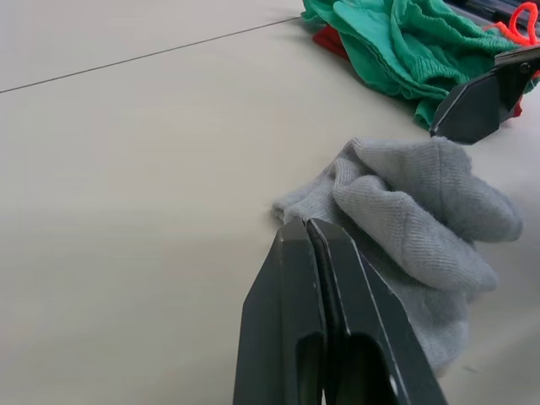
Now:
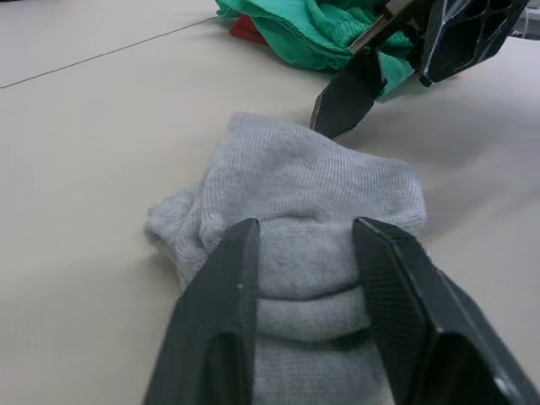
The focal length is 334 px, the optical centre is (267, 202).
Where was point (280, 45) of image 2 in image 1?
[360, 64]
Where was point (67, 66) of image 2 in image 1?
[174, 49]
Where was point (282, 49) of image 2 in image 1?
[361, 68]
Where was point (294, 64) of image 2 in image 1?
[369, 85]
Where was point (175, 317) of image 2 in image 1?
on the gripper
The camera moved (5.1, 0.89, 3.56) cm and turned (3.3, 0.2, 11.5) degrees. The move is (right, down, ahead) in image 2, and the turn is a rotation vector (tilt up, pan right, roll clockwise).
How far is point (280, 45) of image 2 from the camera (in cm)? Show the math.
In image 1: (360, 64)
Lens distortion: small
With the camera's turn undone = (360, 64) rotated by (-3.3, -0.2, -11.5) degrees = (330, 71)
Shift in x = 330 - 280 = 50 px
Pixels from centre = 330 - 267 = 63 px
Depth = (focal length * move right - pixels from centre * move ahead) / shift = (334 * 5.1 - 63 * 3.56) / 50 = (1703.4 - 224.28) / 50 = 1479.12 / 50 = 29.6 cm
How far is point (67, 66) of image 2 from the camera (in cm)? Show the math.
In image 1: (174, 49)
Lens distortion: small
With the camera's turn undone = (174, 49) rotated by (-3.3, -0.2, -11.5) degrees = (149, 92)
Shift in x = 149 - 67 = 82 px
Pixels from centre = 149 - 267 = -118 px
Depth = (focal length * move right - pixels from centre * move ahead) / shift = (334 * 5.1 - (-118) * 3.56) / 82 = (1703.4 - (-420.08)) / 82 = 2123.48 / 82 = 25.9 cm
